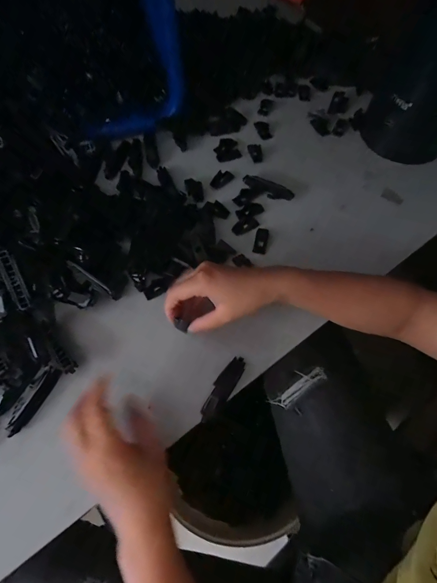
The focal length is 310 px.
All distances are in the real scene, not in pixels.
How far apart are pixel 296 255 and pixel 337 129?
271mm

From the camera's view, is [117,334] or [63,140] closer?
[117,334]

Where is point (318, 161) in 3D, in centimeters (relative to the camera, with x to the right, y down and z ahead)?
(16.5, -21.5, 51.2)

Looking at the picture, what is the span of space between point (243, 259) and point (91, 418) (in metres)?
0.266

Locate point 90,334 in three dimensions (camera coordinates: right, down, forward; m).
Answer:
(-0.154, 0.051, 0.376)

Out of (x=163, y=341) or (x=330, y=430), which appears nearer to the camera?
(x=163, y=341)

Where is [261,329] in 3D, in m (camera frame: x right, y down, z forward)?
(0.055, 0.048, 0.391)

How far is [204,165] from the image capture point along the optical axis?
1.676 feet

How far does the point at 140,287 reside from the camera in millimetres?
417

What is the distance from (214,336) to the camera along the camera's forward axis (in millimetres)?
392

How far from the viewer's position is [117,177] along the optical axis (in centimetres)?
49.4

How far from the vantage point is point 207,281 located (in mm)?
330

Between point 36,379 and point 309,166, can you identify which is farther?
point 309,166

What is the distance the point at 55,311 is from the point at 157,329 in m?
0.122

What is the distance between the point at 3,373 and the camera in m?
0.357

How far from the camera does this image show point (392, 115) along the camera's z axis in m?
0.529

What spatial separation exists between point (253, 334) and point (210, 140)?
1.144ft

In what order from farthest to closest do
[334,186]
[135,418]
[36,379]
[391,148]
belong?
1. [391,148]
2. [334,186]
3. [36,379]
4. [135,418]

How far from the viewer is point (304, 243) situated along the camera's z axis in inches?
18.20

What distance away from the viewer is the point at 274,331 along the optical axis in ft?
1.277

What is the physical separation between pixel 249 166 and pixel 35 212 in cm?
32.5

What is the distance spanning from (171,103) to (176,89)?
2.3 centimetres

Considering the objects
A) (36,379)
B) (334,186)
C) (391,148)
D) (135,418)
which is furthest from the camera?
(391,148)
